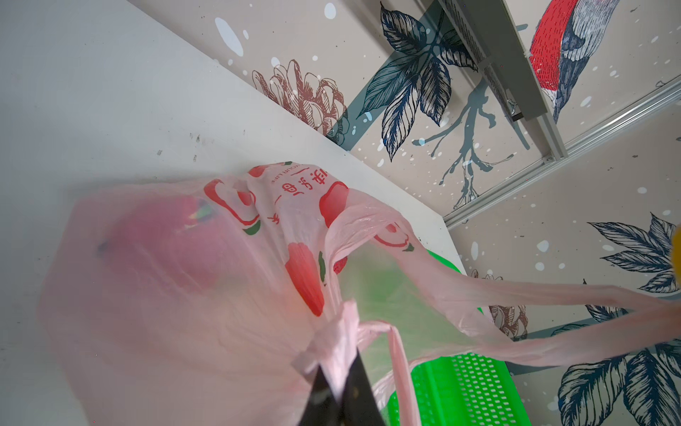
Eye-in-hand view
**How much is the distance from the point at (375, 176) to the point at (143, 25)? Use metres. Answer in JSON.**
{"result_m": 0.577}

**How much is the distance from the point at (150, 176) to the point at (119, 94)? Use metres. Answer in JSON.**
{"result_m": 0.118}

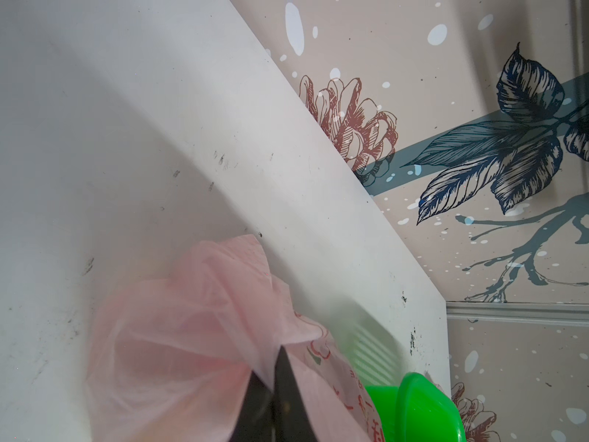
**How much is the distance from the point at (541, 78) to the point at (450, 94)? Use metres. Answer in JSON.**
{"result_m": 0.104}

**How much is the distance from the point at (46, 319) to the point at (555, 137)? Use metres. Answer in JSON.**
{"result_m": 0.671}

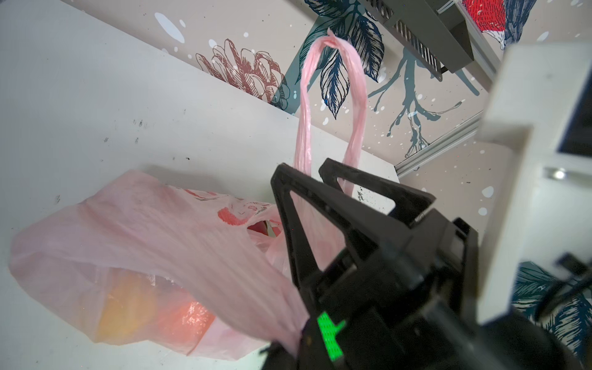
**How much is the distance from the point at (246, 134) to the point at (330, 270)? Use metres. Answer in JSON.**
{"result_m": 0.466}

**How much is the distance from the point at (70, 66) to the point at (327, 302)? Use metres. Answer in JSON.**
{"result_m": 0.542}

